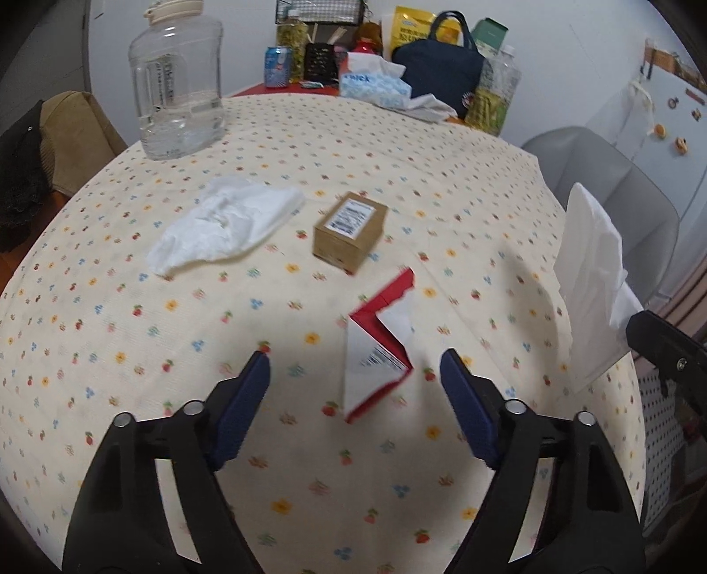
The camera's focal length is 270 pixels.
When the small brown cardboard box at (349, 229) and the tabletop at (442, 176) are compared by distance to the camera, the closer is the small brown cardboard box.
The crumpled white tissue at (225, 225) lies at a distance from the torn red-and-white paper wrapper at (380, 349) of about twelve centimetres.
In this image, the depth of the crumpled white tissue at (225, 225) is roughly sixteen centimetres.
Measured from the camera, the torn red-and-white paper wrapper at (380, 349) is fourteen centimetres away.
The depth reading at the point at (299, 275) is seventeen centimetres.
